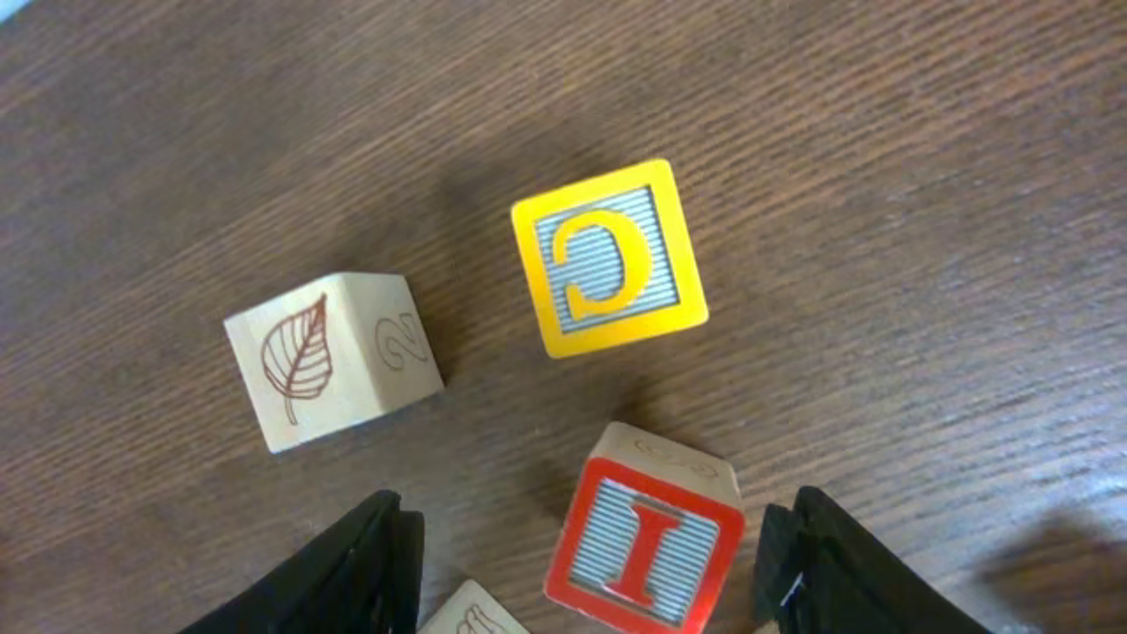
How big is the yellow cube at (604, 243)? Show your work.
True size ≈ 3.0 cm
Edges: (587, 180), (630, 340)
Size in the image = √((630 − 587)² + (340 − 180)²) = 166 px
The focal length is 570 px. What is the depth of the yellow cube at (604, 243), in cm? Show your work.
Depth = focal length × true size / size in the image = 570 × 3.0 / 166 = 10.3 cm
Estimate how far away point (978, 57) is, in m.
0.118
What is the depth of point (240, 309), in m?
0.158
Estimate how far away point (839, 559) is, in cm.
6.7
